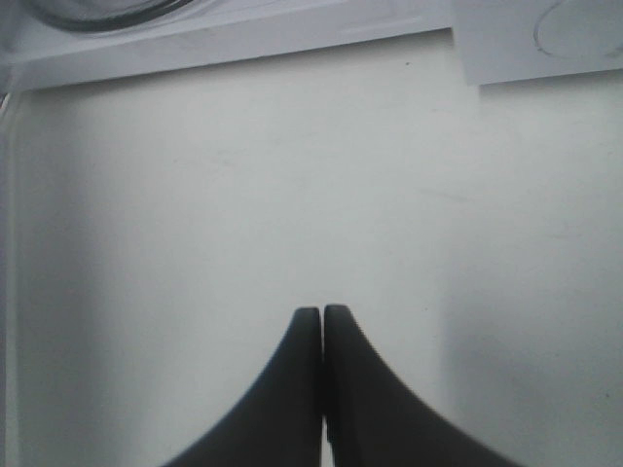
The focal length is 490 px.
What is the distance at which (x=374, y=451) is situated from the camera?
6.3 centimetres

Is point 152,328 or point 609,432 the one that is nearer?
point 609,432

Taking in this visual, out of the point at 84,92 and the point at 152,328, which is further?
the point at 84,92

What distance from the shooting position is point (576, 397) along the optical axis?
0.174 metres

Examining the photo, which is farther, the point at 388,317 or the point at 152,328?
the point at 152,328

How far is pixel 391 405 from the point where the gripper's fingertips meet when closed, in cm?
4.5

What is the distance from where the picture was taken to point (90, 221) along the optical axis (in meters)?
0.287

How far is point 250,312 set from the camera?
227mm

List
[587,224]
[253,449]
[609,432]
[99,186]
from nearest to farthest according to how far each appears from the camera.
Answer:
[253,449] < [609,432] < [587,224] < [99,186]

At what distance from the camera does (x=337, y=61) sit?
0.268 meters

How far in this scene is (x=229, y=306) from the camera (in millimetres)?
232

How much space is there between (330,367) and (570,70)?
6.69 inches

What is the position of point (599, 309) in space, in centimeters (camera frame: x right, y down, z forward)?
(10.7, 3.5, 18.3)

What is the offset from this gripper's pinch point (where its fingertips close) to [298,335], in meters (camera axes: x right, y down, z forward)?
(-0.003, -0.007, -0.020)

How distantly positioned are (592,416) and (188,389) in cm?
16.3

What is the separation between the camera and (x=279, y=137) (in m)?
0.261

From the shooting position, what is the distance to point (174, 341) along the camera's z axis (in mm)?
236

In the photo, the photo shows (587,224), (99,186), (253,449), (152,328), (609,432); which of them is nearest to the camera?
(253,449)

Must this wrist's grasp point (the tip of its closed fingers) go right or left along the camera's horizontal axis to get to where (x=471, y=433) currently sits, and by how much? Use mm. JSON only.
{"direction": "right", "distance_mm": 58}

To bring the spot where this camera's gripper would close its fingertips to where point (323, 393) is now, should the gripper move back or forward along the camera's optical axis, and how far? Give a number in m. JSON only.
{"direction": "back", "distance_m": 0.032}

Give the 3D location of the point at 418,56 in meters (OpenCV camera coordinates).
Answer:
(0.055, -0.082, 0.252)

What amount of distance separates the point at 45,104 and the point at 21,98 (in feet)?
0.055

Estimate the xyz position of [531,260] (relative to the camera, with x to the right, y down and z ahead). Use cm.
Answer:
(8.8, 1.8, 19.7)

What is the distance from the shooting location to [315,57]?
0.274 m

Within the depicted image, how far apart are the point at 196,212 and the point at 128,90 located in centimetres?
10.9

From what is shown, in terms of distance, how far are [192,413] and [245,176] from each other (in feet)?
0.387

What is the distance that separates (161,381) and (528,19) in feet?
0.714
